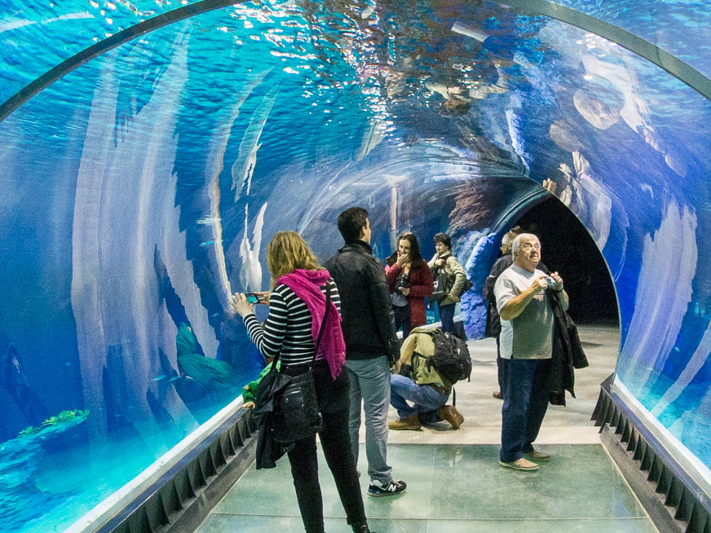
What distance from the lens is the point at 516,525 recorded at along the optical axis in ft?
18.9

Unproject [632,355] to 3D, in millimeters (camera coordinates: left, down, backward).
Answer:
(-3679, 1188, -9605)

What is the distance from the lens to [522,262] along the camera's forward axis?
654 cm

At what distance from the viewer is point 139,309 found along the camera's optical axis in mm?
8303

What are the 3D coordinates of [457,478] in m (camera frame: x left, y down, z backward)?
(-0.97, 1.97, -6.91)

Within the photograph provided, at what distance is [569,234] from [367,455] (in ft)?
56.4

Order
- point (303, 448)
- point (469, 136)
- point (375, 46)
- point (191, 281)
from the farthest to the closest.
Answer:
point (469, 136), point (191, 281), point (375, 46), point (303, 448)

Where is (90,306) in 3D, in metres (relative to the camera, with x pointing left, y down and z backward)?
(2.47, 0.40, -7.69)

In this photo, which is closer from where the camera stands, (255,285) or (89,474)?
(89,474)

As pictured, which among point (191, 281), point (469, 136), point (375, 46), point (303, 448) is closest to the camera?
point (303, 448)

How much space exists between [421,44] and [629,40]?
122 inches

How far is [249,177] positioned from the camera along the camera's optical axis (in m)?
10.1

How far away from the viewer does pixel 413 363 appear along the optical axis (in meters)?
8.57

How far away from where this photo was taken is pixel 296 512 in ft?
20.7

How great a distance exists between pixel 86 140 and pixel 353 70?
8.32 feet

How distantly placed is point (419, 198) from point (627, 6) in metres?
14.9

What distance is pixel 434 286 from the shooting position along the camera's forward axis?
9739mm

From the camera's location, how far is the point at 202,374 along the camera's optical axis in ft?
30.6

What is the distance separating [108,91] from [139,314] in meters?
2.45

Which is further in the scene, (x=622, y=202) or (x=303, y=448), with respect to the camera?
(x=622, y=202)

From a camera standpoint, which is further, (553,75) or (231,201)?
(231,201)

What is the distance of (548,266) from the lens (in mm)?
22712

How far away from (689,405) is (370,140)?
6.13 meters
